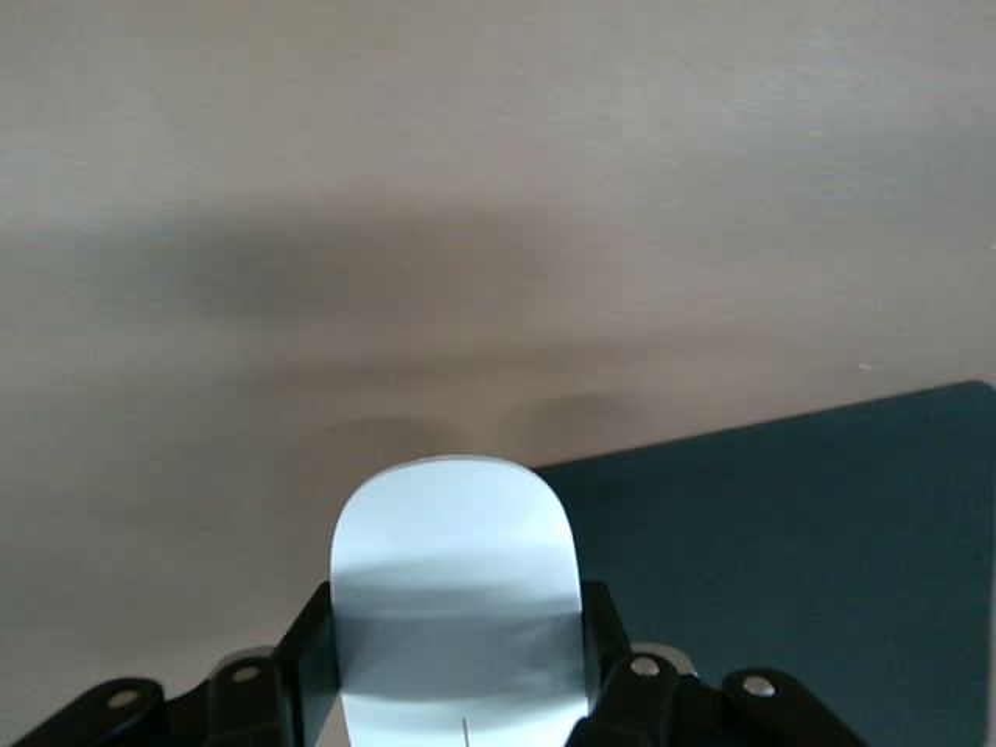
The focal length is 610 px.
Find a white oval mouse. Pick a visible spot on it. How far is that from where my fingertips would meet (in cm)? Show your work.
Where the fingertips would meet: pixel (465, 608), depth: about 16.4 cm
White oval mouse: pixel (455, 576), depth: about 14.1 cm
Forward = object depth - fingertip depth = 14.1 - 16.4 = -2.3 cm
Right of the fingertips: about -0.1 cm
Down from the fingertips: about -1.6 cm
Straight-line distance = sqrt(forward^2 + right^2 + down^2) = sqrt((-2.3)^2 + (-0.1)^2 + (-1.6)^2) = 2.8 cm
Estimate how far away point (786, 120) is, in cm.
16.8
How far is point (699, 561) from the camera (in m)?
0.209
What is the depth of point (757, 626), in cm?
21.8
